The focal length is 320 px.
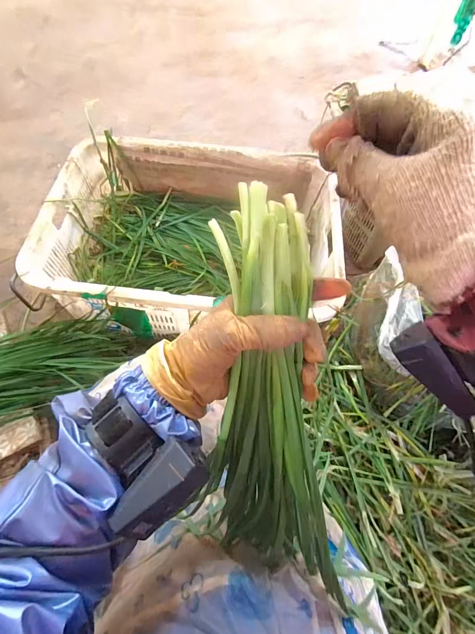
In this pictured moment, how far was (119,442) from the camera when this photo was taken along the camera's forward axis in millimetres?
231

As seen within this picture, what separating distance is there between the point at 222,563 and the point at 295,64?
224.0 centimetres

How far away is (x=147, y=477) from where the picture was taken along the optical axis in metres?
0.221

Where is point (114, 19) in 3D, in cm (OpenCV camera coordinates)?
(-68.4, -165.0, 180.4)

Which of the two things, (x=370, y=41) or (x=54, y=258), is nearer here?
(x=54, y=258)

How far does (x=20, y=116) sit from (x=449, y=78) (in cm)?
159.2

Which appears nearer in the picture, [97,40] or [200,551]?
[200,551]

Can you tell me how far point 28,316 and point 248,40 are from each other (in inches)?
73.71

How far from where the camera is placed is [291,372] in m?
0.247

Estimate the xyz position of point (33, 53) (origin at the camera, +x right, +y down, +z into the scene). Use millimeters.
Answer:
(-983, -1269, 1564)

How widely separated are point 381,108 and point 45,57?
2014 mm

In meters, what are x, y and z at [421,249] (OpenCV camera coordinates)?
(0.108, -0.039, 0.190)

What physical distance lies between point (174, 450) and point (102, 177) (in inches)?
34.28

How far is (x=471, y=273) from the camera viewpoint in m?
0.178

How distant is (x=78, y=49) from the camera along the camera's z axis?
5.242ft

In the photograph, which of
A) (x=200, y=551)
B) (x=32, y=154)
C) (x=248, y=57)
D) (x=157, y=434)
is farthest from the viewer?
(x=248, y=57)

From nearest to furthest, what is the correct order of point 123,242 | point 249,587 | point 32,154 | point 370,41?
point 249,587 → point 123,242 → point 32,154 → point 370,41

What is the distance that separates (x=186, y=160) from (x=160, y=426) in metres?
0.790

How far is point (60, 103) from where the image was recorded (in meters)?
1.446

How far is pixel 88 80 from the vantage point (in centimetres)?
151.1

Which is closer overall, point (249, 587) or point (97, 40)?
point (249, 587)

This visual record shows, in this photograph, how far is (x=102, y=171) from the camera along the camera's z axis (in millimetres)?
874

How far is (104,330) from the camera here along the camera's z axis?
73.6 centimetres
